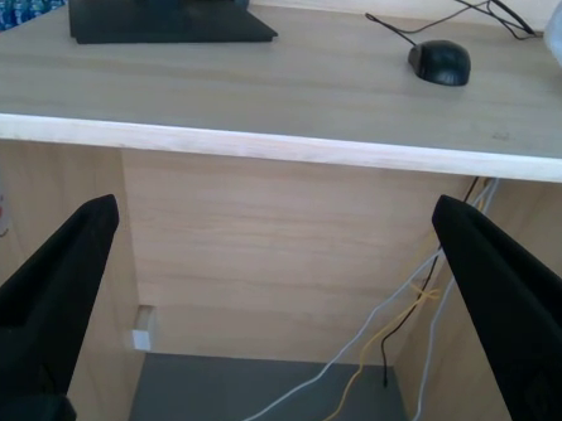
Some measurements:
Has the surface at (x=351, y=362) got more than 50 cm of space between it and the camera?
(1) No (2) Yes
(2)
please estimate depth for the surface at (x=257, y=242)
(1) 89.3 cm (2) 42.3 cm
(1)
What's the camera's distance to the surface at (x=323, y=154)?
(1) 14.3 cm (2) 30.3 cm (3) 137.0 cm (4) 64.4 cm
(2)
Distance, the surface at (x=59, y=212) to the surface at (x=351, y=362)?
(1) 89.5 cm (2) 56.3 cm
(1)
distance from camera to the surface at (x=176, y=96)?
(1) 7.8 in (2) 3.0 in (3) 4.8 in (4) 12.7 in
(4)
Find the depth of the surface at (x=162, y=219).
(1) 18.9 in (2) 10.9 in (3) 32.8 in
(3)
